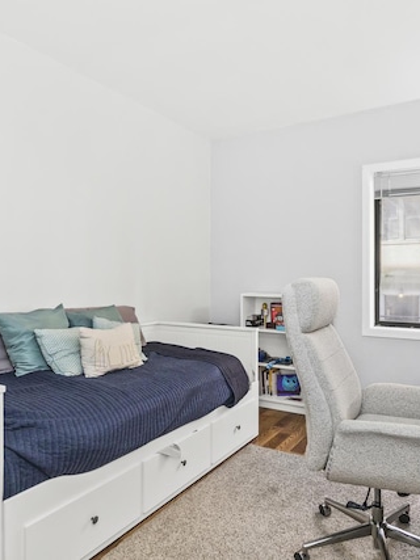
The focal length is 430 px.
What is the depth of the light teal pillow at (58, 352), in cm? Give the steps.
Endpoints: (67, 328), (67, 376)
Physical size ≈ 27.2 cm
Apparent size = 376 - 328 = 48 px
Distance = focal length * physical size / apparent size = 430 * 27.2 / 48 = 243.7 cm
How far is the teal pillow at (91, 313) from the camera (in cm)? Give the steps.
Endpoints: (67, 319), (120, 314)
Physical size ≈ 35.4 cm
Apparent size = sqrt((120 - 67)^2 + (319 - 314)^2) = 53 px
Distance = focal length * physical size / apparent size = 430 * 35.4 / 53 = 287.2 cm
